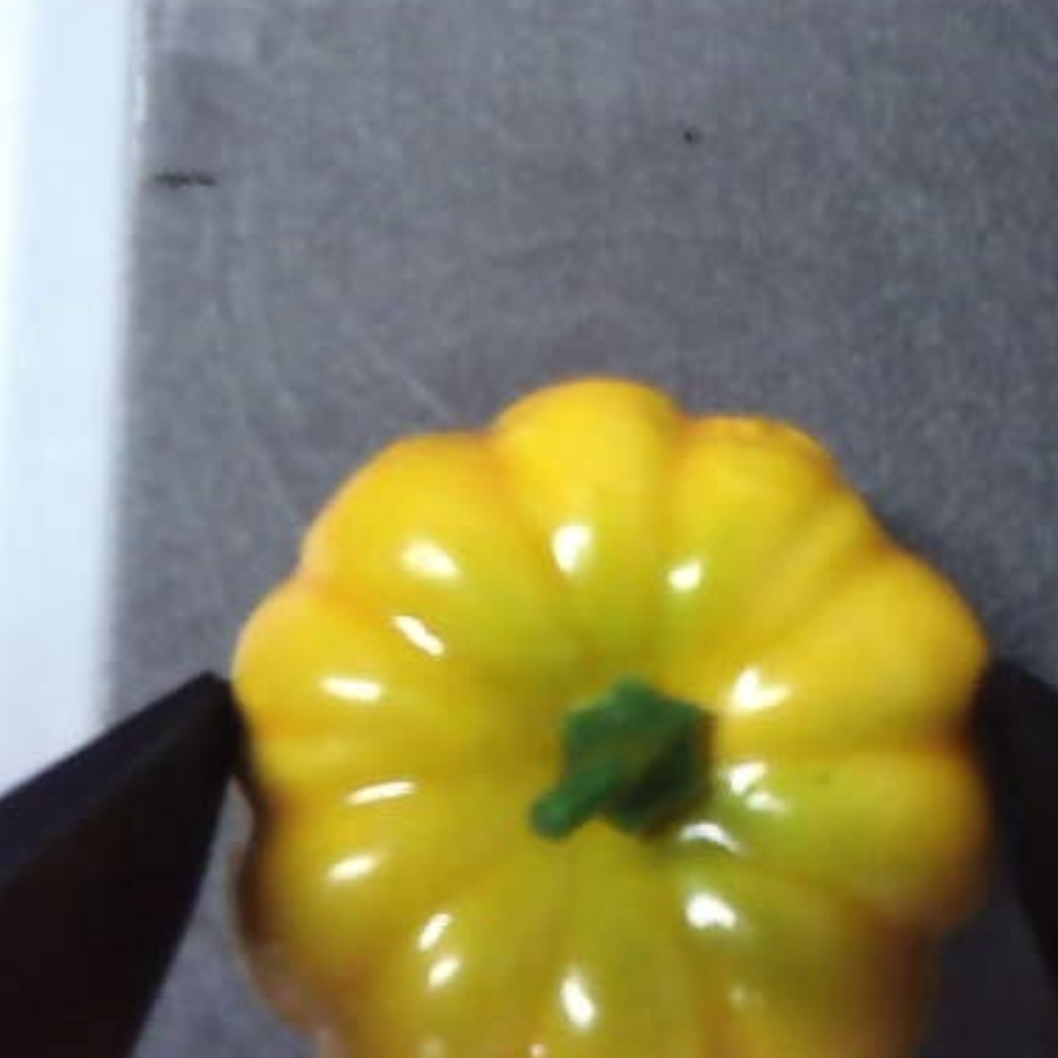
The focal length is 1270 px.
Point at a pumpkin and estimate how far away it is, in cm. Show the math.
Pixel: (617, 839)
Opposite edges: (249, 733), (963, 733)
Size in the image = 963 - 249 = 714 px
Real size ≈ 6.3 cm
Depth = focal length · real size / size in the image = 1270 · 6.3 / 714 = 11.2 cm
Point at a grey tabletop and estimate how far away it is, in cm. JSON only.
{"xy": [752, 161], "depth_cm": 18.8}
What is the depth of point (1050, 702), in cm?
11.1
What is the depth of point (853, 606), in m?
0.114
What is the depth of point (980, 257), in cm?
18.3
